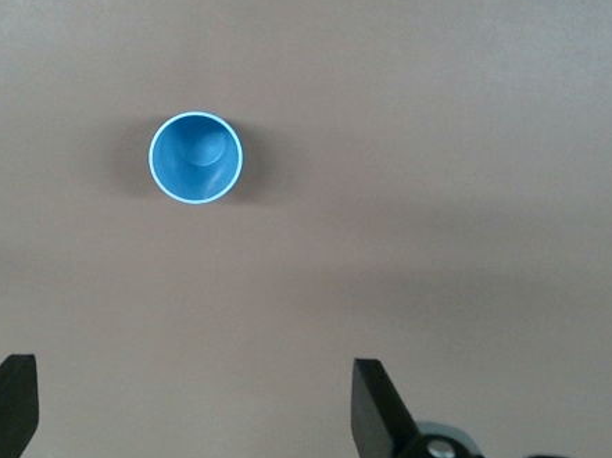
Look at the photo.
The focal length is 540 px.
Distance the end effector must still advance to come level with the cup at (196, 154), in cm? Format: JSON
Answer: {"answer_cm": 39.6}
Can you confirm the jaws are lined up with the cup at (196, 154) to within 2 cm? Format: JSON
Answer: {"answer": false}
